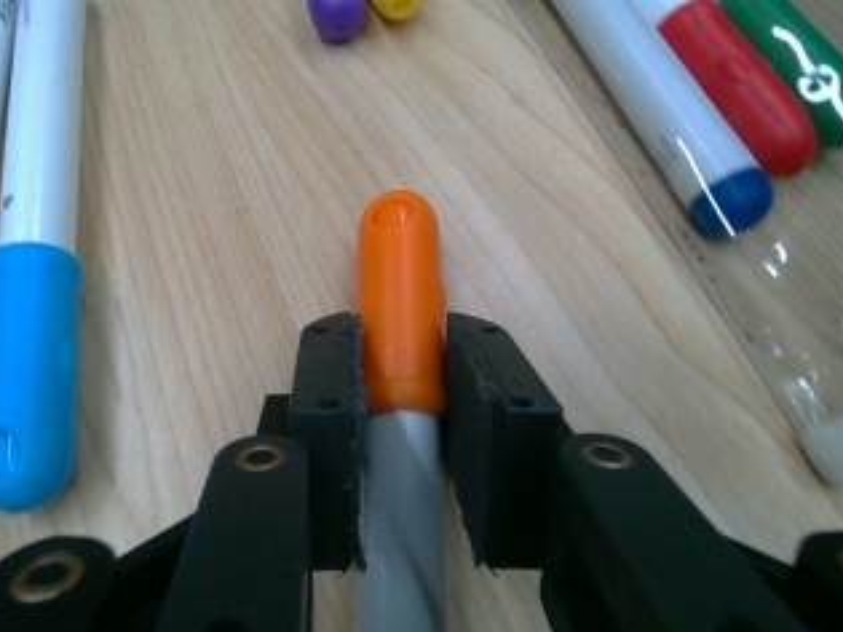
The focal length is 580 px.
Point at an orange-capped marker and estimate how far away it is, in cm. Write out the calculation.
Position in the image: (402, 306)
Edges: (357, 302), (445, 302)
Apparent size = 445 - 357 = 88 px
True size: about 1.5 cm
Depth = focal length * true size / apparent size = 580 * 1.5 / 88 = 9.9 cm
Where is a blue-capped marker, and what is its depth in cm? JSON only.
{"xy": [25, 408], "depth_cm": 9.8}
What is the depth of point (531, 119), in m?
0.143
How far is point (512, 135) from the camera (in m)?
0.140
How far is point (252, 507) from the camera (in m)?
0.061
